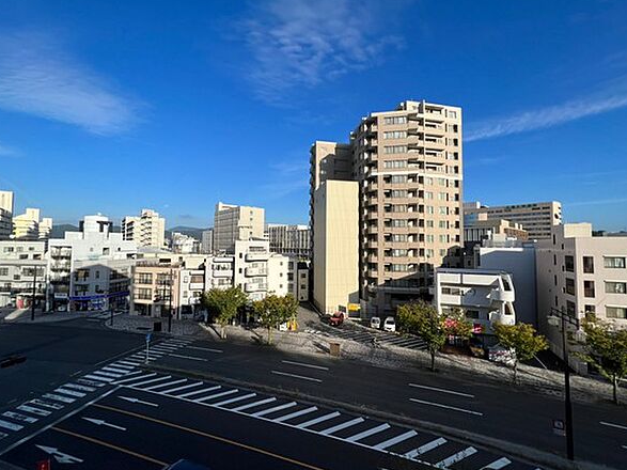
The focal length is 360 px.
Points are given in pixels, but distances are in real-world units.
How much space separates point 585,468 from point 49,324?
58.6 metres

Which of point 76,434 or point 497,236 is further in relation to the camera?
point 497,236

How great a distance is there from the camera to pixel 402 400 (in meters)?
23.4

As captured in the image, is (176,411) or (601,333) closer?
(176,411)

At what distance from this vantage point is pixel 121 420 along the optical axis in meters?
19.3

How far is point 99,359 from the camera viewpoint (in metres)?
31.9

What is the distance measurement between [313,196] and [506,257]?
42.0 metres

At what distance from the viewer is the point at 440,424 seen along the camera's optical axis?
64.2ft

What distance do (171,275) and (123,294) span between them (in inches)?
907

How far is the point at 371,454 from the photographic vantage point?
16.2m

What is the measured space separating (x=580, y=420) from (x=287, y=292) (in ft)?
171

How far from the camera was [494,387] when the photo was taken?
1072 inches

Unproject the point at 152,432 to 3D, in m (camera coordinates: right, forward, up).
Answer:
(-8.09, 17.99, -9.89)

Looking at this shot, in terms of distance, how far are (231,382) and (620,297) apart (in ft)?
113

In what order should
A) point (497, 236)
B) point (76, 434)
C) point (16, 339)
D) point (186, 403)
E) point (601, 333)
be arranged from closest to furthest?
point (76, 434) → point (186, 403) → point (601, 333) → point (16, 339) → point (497, 236)

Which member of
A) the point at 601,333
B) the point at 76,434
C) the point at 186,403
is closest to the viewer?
the point at 76,434

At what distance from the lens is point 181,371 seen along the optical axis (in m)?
27.9

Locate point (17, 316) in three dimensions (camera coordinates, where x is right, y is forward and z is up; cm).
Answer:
(-4523, 5465, -1249)

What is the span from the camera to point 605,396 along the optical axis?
26157mm

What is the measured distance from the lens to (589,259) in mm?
33823

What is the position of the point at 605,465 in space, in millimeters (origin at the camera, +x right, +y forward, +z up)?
(13108, 16124, -10339)

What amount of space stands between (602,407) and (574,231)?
1905 centimetres
